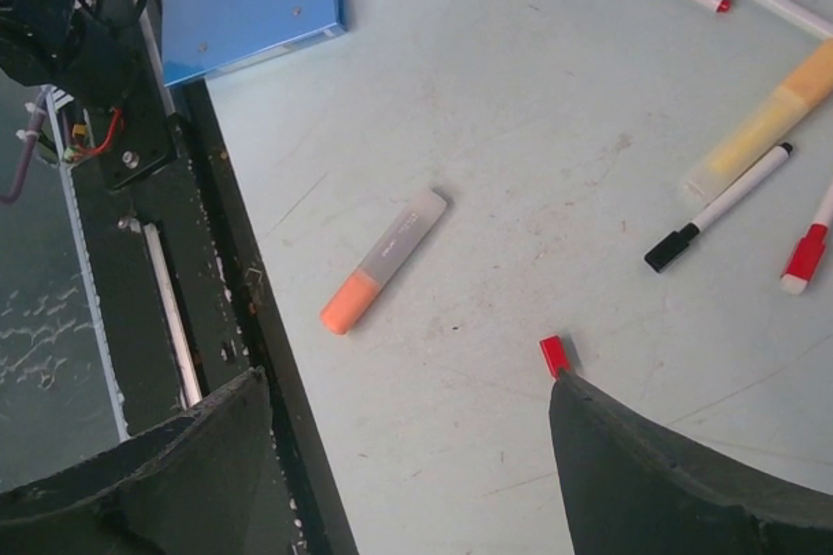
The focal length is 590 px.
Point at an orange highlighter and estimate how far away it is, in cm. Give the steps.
Location: (391, 250)
Opposite edges: (329, 328), (437, 194)
Size in the image = sqrt((437 - 329)^2 + (328 - 194)^2) = 172 px
Real size: about 11.8 cm
Depth = focal length * real size / size in the image = 590 * 11.8 / 172 = 40.5 cm
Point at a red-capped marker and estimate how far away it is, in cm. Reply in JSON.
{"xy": [810, 246], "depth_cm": 32.7}
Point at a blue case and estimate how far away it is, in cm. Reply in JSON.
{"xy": [230, 28], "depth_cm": 48.1}
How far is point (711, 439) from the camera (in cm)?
33.6
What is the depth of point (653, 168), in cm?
37.2
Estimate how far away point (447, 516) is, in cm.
37.6
